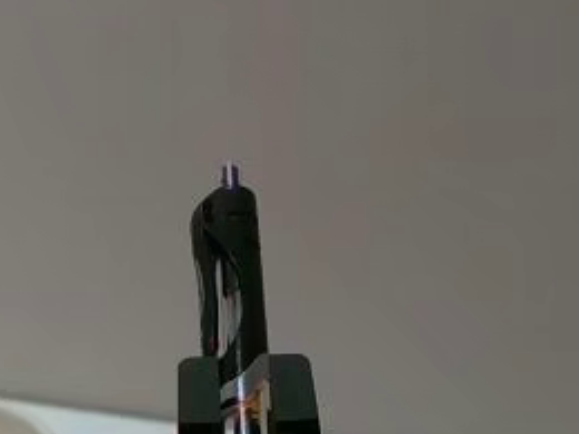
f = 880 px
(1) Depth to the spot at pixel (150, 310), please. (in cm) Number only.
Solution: 40.4
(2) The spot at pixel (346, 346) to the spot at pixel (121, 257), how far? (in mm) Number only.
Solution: 106
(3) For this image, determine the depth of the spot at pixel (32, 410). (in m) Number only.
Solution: 0.428
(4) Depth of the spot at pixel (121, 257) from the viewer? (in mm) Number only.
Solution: 393
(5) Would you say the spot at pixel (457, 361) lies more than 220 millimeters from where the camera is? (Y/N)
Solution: Y
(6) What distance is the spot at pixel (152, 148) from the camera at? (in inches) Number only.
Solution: 14.3
